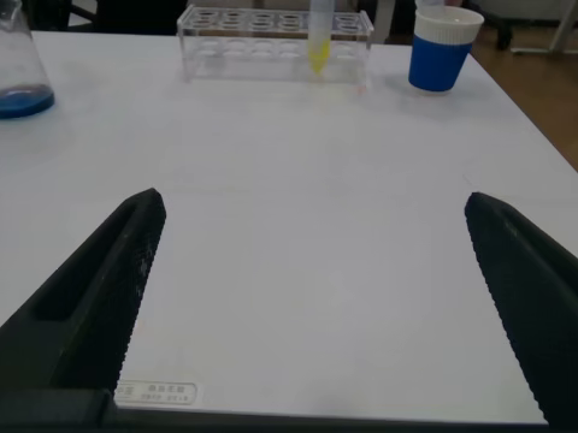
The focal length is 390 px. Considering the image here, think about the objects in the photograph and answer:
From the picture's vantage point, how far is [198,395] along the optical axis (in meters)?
0.22

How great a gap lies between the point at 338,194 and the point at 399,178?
6.7 cm

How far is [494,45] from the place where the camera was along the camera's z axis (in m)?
2.83

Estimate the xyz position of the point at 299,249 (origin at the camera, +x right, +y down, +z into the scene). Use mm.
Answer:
(8, 26, 307)

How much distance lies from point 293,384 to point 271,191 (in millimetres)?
178

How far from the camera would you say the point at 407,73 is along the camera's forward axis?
1.816 ft

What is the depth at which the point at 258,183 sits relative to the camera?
14.39 inches

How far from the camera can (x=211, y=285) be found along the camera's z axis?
27.8 cm

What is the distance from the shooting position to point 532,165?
40.3cm

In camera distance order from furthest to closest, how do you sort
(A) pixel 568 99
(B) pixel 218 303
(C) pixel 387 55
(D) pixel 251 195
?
(A) pixel 568 99, (C) pixel 387 55, (D) pixel 251 195, (B) pixel 218 303

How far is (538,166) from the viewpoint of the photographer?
401 millimetres

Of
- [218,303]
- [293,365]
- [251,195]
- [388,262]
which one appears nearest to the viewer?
[293,365]

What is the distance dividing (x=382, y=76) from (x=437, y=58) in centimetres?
9.2

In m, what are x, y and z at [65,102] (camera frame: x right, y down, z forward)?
(-0.269, -0.137, 0.467)

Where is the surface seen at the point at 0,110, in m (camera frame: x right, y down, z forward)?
(-0.314, -0.116, 0.420)

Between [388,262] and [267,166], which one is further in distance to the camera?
[267,166]

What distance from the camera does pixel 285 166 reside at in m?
0.39

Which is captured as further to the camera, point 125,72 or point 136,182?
point 125,72

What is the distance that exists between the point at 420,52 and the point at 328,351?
15.41 inches

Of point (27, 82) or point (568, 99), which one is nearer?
point (27, 82)

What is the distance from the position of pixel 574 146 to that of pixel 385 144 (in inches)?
74.74

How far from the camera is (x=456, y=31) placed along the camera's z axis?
1.447 ft

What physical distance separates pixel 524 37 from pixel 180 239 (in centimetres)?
359.4
